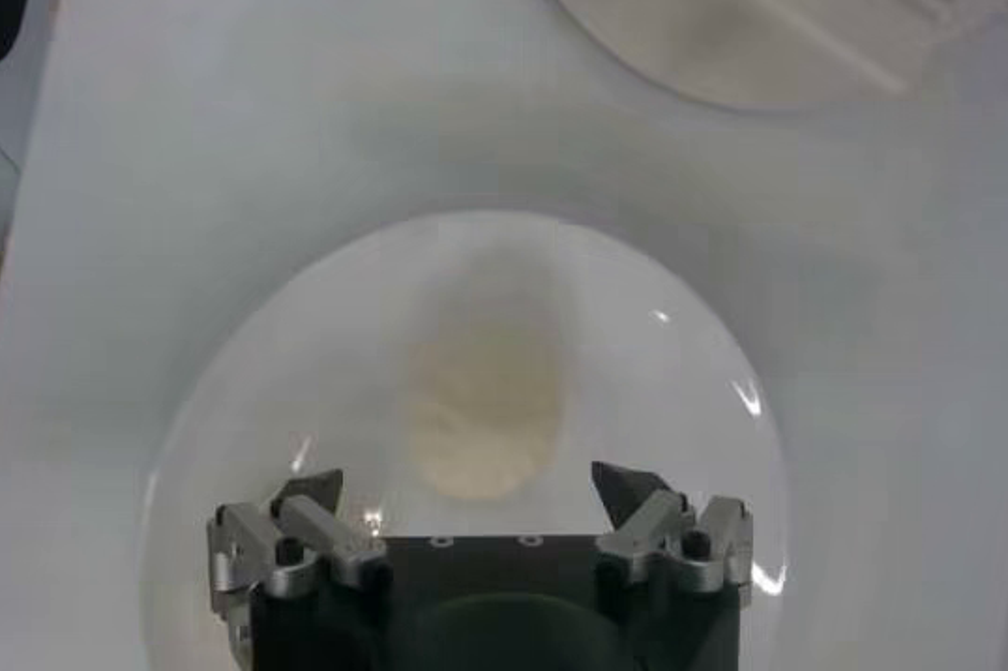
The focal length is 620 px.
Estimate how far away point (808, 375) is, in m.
0.346
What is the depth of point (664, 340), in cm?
30.4
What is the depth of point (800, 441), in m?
0.345
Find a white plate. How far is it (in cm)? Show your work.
Pixel: (619, 366)
Endpoints: (169, 441), (778, 441)
Size in pixels = 778 − 169 = 609 px
True size ≈ 28.9 cm
Distance = focal length × true size / size in pixels = 620 × 28.9 / 609 = 29.4 cm
